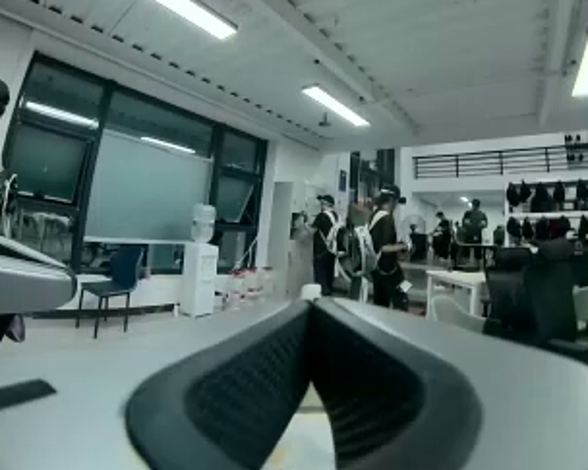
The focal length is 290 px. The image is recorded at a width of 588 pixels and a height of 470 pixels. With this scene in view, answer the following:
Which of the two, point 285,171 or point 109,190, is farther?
point 285,171

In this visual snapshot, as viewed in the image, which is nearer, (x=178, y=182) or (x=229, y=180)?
(x=178, y=182)

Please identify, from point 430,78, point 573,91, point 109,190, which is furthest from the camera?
point 109,190

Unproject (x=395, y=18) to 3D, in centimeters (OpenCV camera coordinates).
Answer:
(79.6, -165.9, 176.4)

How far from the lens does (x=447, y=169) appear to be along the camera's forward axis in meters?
4.833

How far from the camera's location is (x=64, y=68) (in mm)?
2427

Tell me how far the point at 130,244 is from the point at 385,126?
12.992 feet

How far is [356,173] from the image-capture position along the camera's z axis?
4.838 metres

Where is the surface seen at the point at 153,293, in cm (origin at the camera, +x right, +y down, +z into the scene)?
(-160.0, 71.2, 328.8)

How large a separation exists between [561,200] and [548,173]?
2023 mm

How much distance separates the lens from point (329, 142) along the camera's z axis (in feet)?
15.520

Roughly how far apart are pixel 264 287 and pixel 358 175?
2421 millimetres

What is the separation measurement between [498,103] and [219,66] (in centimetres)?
353.0

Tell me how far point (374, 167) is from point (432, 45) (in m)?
2.992

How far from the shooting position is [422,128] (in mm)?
4129

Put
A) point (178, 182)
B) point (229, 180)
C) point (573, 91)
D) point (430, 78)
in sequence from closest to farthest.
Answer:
point (573, 91) < point (430, 78) < point (178, 182) < point (229, 180)

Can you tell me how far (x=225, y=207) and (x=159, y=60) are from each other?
2.325 meters

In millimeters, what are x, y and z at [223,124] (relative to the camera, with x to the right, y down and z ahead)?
(-1087, -1616, 4089)

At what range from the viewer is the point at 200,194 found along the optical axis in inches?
156.91

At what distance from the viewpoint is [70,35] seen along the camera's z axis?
2042 millimetres

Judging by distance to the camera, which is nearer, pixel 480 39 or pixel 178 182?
pixel 480 39

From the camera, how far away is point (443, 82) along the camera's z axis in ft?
8.753

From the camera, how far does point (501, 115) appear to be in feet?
10.754
